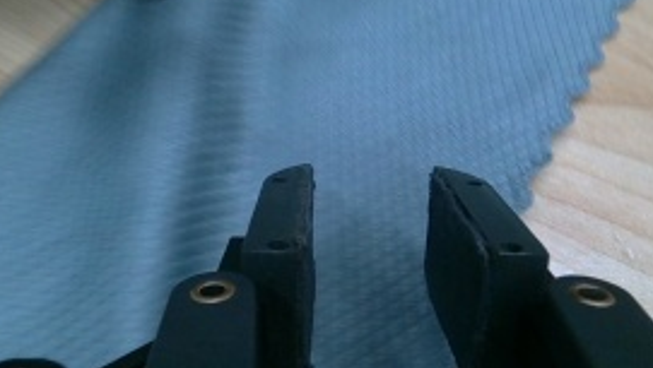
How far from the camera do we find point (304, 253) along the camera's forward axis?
74mm

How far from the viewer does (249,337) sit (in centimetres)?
6.0

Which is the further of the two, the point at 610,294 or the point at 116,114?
the point at 116,114

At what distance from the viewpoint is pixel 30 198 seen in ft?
0.400

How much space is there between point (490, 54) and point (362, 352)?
3.48 inches

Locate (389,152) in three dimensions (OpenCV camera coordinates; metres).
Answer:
(0.015, -0.008, 0.129)

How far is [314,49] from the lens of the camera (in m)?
0.144

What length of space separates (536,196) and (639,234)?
25 millimetres

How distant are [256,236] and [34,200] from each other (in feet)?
0.243

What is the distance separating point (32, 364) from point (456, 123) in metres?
0.106

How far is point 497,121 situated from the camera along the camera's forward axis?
0.134 meters

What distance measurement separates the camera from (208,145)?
128mm

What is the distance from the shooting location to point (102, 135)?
12.9cm

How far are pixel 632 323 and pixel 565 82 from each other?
9.5 cm

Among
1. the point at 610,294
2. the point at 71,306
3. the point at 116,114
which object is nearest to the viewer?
the point at 610,294

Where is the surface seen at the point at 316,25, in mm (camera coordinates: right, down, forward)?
(-3, -45, 148)

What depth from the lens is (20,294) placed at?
111 millimetres

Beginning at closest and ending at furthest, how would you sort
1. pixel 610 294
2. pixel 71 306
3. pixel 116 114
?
pixel 610 294 < pixel 71 306 < pixel 116 114

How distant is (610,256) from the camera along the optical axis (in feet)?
0.387

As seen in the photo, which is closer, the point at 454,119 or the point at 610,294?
the point at 610,294

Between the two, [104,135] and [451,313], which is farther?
[104,135]

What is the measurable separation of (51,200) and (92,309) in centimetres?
2.9

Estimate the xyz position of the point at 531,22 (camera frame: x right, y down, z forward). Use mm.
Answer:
(59, -46, 151)
